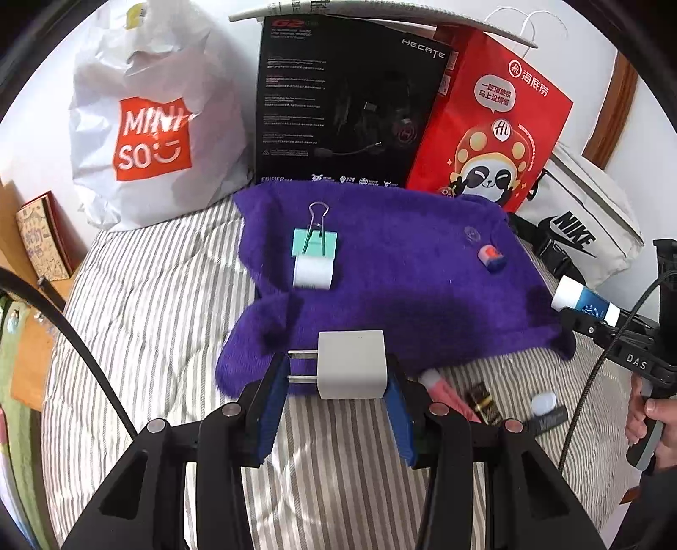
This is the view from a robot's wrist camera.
To pick up the white roll at (313, 272), how wide is it across? In millimeters, please. No need to be exact. Leave out the unit. -> 31
Which is farther away in this picture, the white shopping bag at (158, 132) or the red panda bag at (497, 121)? -> red panda bag
